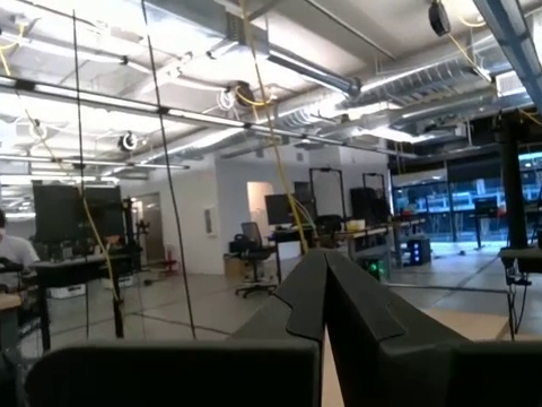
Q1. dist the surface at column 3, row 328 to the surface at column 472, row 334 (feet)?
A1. about 7.9 feet

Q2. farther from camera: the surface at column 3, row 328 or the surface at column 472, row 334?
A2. the surface at column 3, row 328

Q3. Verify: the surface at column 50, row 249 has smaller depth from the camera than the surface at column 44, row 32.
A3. yes

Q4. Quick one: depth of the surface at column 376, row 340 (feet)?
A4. about 0.2 feet

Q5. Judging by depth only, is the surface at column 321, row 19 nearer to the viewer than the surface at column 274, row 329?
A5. no

